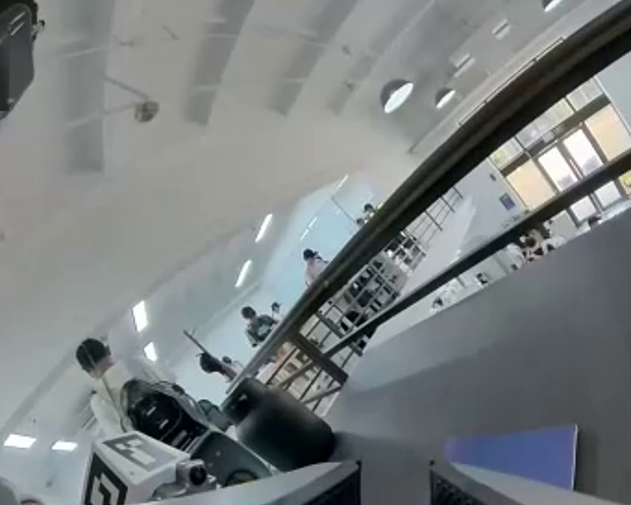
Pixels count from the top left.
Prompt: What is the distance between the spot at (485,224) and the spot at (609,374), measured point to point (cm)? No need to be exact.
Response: Somewhere around 704 cm.

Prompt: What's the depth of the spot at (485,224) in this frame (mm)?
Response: About 6020 mm.

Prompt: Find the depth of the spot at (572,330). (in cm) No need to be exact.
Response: Around 21 cm.

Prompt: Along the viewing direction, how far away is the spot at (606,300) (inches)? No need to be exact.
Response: 8 in from the camera.

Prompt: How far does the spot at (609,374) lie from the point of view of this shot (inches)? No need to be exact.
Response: That's 5 in.

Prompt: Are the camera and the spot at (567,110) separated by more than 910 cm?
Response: No

